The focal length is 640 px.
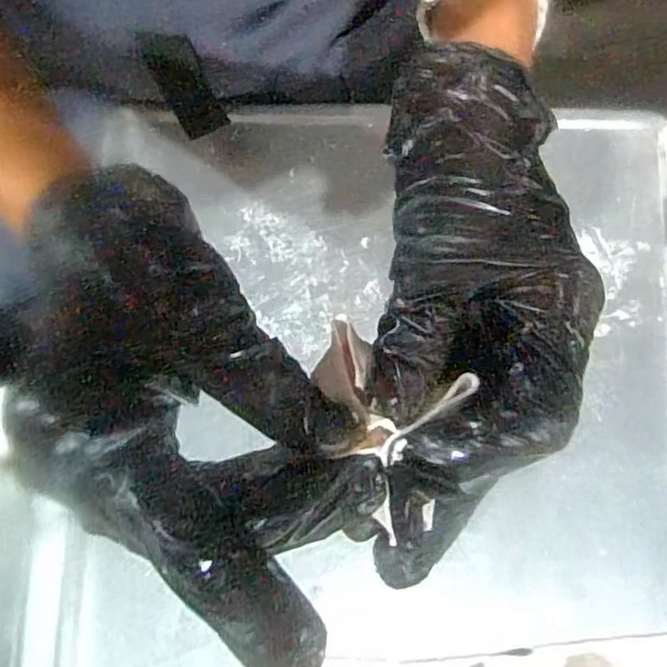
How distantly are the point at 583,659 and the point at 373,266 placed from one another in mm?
228

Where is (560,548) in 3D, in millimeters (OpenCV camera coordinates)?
(124, 110, 359)

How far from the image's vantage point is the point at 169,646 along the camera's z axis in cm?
36.6

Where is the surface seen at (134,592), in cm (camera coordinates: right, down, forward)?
(-9.9, 12.6, 36.3)

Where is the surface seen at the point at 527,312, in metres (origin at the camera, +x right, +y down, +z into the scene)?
(0.056, -0.008, 0.180)

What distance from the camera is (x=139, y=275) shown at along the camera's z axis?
19.5 cm

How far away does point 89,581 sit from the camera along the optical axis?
1.190ft

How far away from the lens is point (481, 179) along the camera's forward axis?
185mm

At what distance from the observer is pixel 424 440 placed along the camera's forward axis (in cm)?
17.2

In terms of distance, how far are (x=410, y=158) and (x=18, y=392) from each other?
124mm

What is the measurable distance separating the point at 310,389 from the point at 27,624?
0.27 m

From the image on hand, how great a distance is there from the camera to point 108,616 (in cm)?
36.5

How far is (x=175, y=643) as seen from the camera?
366 millimetres

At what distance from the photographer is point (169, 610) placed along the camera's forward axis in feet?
1.19

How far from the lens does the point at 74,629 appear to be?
0.37 meters

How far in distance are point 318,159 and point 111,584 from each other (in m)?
0.25

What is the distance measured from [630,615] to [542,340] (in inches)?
9.47
